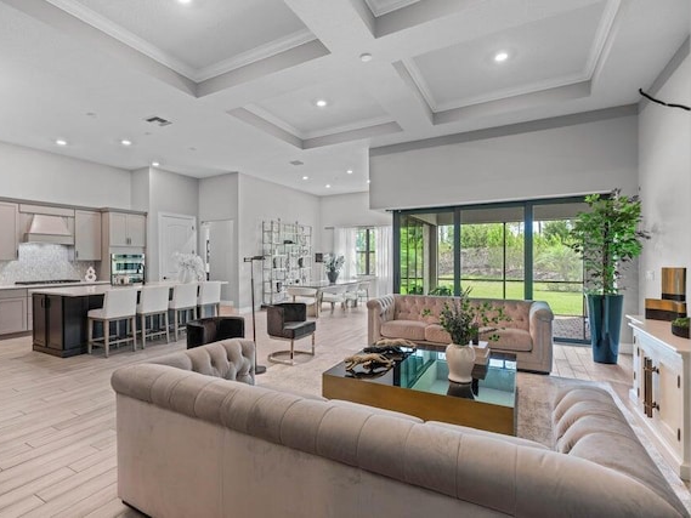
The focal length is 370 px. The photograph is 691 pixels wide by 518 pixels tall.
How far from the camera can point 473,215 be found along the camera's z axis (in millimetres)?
6475

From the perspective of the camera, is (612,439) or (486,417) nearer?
(612,439)

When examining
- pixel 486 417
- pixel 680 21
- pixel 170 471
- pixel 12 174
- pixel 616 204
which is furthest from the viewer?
pixel 12 174

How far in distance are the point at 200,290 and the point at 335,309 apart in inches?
161

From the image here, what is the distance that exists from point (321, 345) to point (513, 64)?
4530mm

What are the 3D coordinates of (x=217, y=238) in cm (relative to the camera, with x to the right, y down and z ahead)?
(-329, -53, 929)

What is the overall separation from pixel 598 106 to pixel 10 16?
660cm

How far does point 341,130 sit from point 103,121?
145 inches

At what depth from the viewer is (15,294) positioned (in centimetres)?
594

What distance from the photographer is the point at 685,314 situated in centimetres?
325

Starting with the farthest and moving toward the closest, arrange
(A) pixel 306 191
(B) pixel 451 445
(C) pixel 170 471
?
(A) pixel 306 191 > (C) pixel 170 471 > (B) pixel 451 445

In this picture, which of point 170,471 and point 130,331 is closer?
point 170,471

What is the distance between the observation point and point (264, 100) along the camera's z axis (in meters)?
4.93

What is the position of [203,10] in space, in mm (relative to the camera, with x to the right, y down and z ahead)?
(-1289, -2252, 3264)

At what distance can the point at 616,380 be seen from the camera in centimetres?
417

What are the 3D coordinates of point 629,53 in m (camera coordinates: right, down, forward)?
(2.86, -2.07, 3.79)

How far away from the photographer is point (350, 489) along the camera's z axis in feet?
3.92

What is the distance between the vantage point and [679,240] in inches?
150

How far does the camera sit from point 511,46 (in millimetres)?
4007

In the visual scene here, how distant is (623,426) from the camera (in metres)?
1.27

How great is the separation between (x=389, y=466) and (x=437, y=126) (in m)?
5.54

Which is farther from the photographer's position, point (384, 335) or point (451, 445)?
point (384, 335)

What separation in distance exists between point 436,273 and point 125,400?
584 cm
